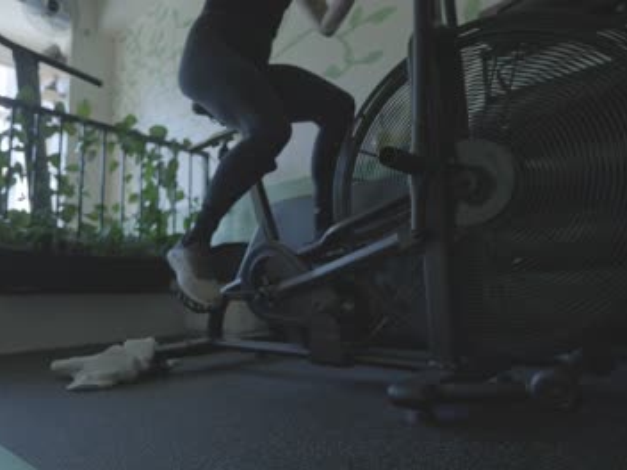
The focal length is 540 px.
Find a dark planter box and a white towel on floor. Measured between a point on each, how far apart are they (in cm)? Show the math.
Dark planter box: pixel (75, 273), depth: about 264.5 cm
White towel on floor: pixel (107, 365), depth: about 174.7 cm
Gap across the image: about 46.8 cm
Depth gap = 264.5 - 174.7 = 89.8 cm
Straight-line distance = sqrt(gap across the image^2 + depth gap^2) = sqrt(46.8^2 + 89.8^2) = 101.3 cm
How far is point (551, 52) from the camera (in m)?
1.225
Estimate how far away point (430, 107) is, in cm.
128.7
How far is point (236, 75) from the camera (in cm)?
162.1
